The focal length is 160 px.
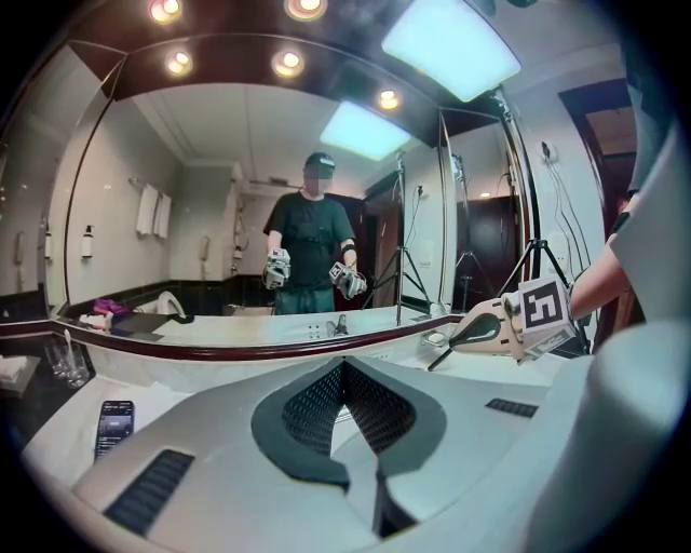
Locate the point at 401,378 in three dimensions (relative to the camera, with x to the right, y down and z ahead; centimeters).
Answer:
(3.0, 5.5, 7.5)

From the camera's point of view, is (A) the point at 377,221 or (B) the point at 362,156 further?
(A) the point at 377,221

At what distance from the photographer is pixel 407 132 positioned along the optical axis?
682 mm

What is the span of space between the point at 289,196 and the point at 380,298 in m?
1.29

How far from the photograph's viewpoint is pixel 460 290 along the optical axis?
0.92m

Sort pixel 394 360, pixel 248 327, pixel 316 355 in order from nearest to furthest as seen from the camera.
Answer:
pixel 316 355, pixel 394 360, pixel 248 327

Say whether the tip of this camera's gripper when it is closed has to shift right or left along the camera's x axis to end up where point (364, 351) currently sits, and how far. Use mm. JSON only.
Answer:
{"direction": "right", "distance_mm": 50}

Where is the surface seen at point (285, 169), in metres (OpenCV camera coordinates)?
(-0.701, -1.284, 1.704)

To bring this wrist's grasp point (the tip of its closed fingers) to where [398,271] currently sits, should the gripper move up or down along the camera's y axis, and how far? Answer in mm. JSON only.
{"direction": "up", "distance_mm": 72}

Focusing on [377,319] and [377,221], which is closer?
[377,319]

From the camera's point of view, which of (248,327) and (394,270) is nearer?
(248,327)

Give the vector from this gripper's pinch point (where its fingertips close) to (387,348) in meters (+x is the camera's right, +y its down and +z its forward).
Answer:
(0.123, 0.168, 0.348)

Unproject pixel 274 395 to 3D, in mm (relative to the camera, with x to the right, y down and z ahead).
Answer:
(-31, 54, 60)

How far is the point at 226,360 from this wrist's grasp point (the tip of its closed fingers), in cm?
34.3

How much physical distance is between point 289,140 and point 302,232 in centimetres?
115.7

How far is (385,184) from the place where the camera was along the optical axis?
1.96 meters

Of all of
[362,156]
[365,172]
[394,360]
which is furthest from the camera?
[365,172]

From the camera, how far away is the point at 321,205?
969 mm

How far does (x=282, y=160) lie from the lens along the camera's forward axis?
1.55m

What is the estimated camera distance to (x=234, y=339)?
590 millimetres

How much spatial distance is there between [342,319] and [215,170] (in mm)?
2032

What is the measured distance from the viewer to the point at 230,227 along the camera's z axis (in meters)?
1.67

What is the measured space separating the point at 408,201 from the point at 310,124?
1103 millimetres

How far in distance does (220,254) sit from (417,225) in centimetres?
184.4

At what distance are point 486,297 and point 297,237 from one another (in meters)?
1.20

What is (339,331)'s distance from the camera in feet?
1.71

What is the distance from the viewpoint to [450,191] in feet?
2.88
